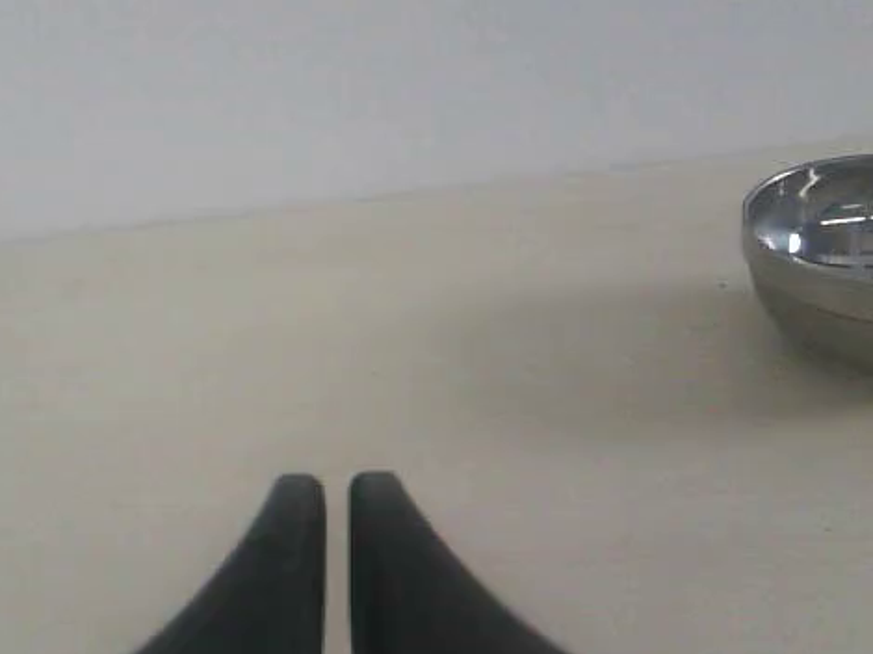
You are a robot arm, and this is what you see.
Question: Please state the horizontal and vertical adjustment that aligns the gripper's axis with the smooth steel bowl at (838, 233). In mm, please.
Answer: Move 251 millimeters to the right and 47 millimeters down.

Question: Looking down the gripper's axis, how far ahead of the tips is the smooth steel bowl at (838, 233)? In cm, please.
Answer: The smooth steel bowl at (838, 233): 35.2 centimeters.

